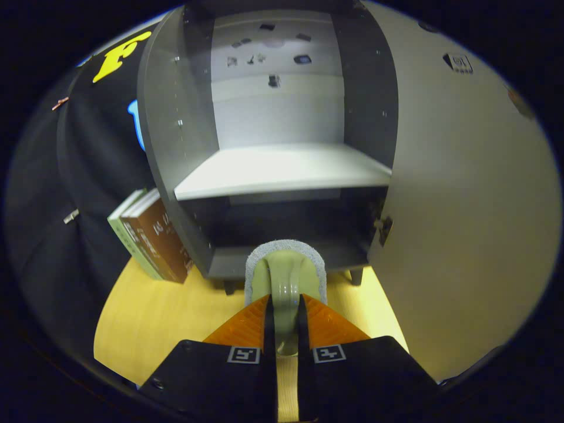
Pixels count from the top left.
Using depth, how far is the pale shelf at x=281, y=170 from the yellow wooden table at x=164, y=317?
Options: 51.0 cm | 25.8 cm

51.0 cm

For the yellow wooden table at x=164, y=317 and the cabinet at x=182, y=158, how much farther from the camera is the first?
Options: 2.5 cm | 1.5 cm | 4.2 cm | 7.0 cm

7.0 cm

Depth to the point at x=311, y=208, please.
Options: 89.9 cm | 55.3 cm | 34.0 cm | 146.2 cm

55.3 cm

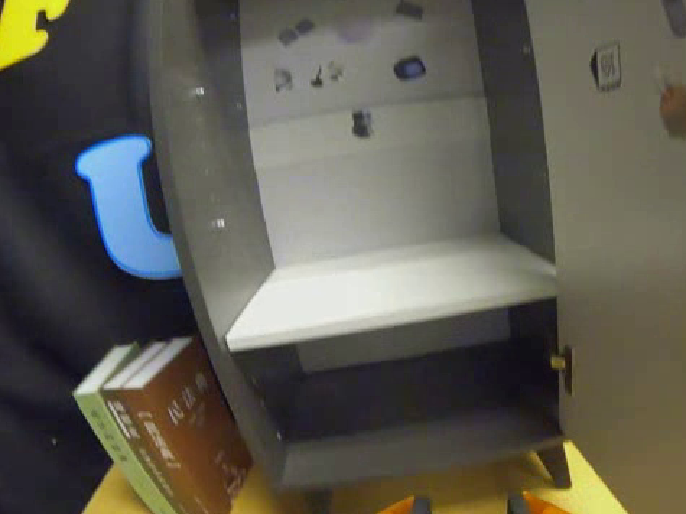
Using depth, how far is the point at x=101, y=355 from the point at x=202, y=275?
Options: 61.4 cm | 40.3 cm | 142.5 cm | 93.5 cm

61.4 cm

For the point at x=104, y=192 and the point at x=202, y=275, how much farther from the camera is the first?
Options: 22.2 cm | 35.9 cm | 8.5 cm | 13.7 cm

35.9 cm

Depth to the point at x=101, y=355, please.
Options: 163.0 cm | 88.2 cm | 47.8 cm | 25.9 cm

88.2 cm

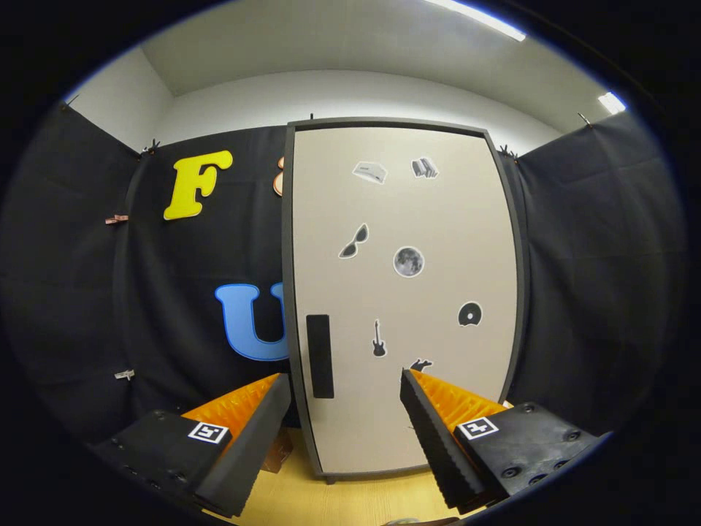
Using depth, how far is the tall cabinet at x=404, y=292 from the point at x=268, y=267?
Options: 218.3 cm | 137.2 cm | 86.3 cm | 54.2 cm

54.2 cm

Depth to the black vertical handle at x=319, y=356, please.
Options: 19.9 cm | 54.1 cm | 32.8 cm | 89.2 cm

32.8 cm

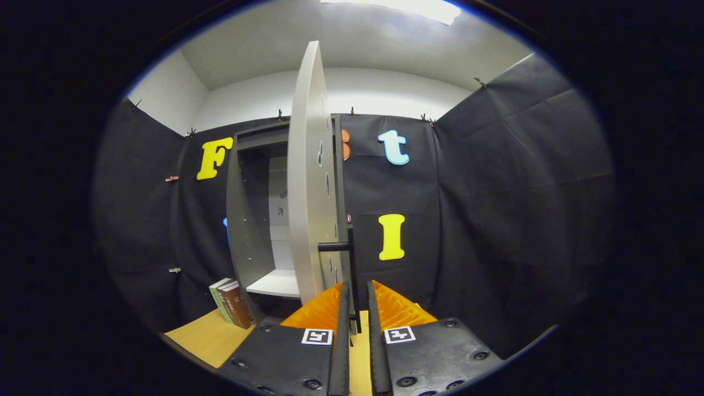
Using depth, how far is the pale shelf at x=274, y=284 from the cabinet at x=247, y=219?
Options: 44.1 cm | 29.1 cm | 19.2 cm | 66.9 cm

29.1 cm

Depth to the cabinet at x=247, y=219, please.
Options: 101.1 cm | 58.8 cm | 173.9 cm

58.8 cm

